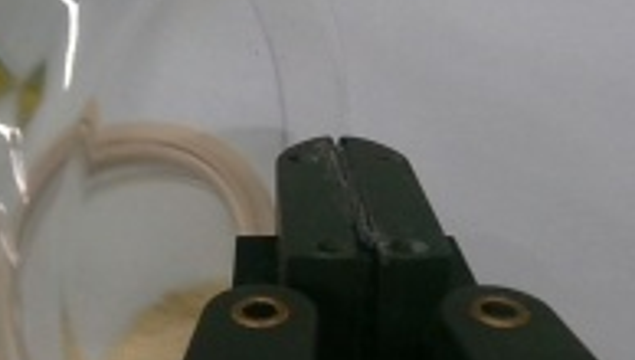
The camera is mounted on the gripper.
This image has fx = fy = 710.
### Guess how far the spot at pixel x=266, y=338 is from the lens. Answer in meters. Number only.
0.07

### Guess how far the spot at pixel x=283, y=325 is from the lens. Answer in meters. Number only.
0.07

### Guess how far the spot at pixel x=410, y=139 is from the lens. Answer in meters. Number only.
0.28

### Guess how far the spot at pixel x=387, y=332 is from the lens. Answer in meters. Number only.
0.08

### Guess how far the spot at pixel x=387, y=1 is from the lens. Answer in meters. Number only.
0.32

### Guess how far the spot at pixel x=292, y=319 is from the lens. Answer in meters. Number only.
0.07

